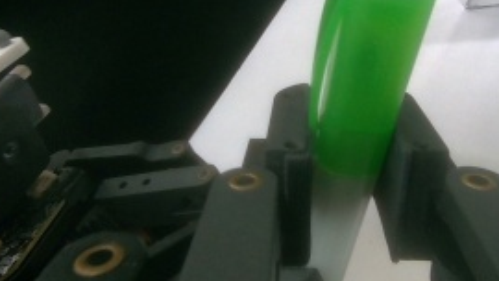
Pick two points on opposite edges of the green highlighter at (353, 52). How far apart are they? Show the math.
True size ≈ 1.9 cm
Endpoints: (318, 41), (411, 71)
Size in the image = sqrt((411 - 318)^2 + (71 - 41)^2) = 98 px
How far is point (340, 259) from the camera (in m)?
0.096
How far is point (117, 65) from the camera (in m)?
1.100
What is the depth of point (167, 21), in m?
1.148
